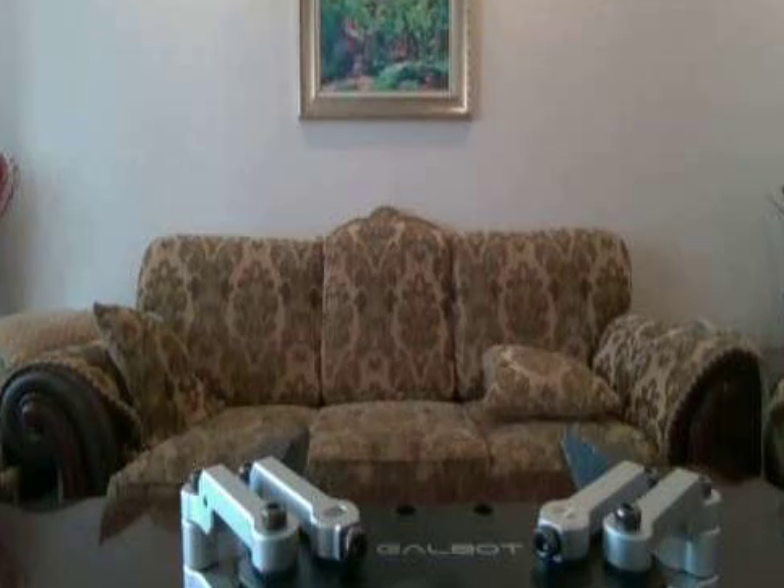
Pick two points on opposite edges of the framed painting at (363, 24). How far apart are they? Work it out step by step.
True size ≈ 78.9 cm
Opposite edges: (300, 24), (470, 24)
Apparent size = 470 - 300 = 170 px
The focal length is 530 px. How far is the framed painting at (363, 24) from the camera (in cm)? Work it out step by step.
Depth = focal length × true size / apparent size = 530 × 78.9 / 170 = 246.0 cm
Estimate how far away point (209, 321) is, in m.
2.093
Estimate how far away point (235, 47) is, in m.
2.428
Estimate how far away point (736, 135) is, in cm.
252.6
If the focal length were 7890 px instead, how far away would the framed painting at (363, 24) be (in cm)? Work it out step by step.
Depth = focal length × true size / apparent size = 7890 × 78.9 / 170 = 3661.9 cm
